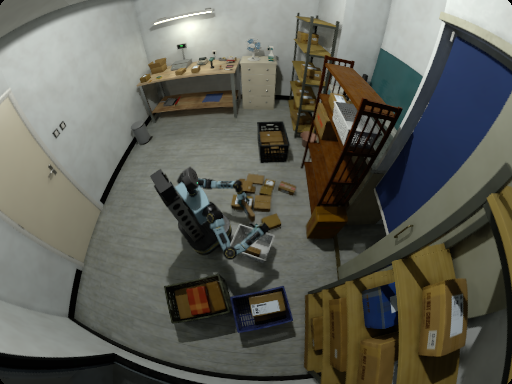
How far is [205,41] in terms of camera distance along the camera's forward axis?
2.497m

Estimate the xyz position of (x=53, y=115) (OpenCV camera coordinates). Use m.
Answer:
(-2.190, -0.827, 1.096)

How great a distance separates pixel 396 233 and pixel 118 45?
3969 millimetres

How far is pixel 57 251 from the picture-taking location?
4.008 ft

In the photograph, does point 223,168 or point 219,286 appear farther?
point 223,168

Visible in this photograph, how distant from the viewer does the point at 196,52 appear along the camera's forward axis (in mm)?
2662

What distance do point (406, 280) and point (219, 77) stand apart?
3816mm

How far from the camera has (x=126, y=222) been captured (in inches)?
78.52

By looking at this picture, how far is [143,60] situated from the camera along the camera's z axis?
253.3 centimetres

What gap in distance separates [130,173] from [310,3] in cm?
387.2

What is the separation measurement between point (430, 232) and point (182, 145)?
2.990m

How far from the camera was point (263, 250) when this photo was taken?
1840 mm

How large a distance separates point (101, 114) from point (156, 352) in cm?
297.3

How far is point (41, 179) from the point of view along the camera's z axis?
1.058 m

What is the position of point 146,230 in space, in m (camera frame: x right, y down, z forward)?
(-1.276, 0.449, 1.946)

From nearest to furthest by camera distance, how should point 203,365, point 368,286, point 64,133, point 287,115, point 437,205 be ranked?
point 437,205 < point 368,286 < point 203,365 < point 64,133 < point 287,115

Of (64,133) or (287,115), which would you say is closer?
(64,133)

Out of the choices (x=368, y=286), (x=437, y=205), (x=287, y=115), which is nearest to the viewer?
(x=437, y=205)

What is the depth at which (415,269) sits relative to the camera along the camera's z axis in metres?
0.450

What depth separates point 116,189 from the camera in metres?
2.283

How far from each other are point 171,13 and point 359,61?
3.021 metres

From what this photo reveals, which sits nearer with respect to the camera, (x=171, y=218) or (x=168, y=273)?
(x=168, y=273)

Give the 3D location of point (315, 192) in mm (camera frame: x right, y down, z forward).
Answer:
(670, 6, 2082)
